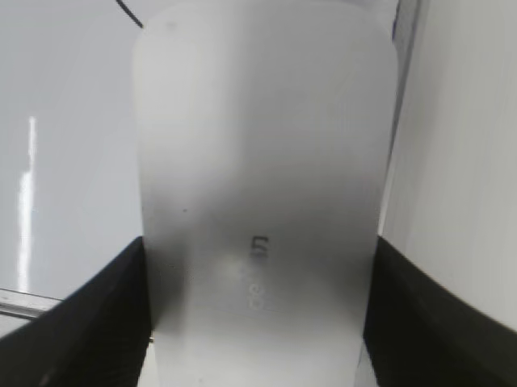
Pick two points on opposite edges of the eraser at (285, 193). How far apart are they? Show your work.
Physical size: about 6.1 cm
Edge pixels: (141, 193), (381, 193)
Size in pixels = 381 - 141 = 240 px
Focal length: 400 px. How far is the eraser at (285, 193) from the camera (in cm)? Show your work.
Depth = focal length * physical size / size in pixels = 400 * 6.1 / 240 = 10.2 cm
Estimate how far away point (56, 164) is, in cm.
27.0
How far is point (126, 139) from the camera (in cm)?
26.5
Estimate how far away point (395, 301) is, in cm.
9.1
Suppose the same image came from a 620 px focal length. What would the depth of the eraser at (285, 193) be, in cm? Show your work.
Depth = focal length * physical size / size in pixels = 620 * 6.1 / 240 = 15.8 cm
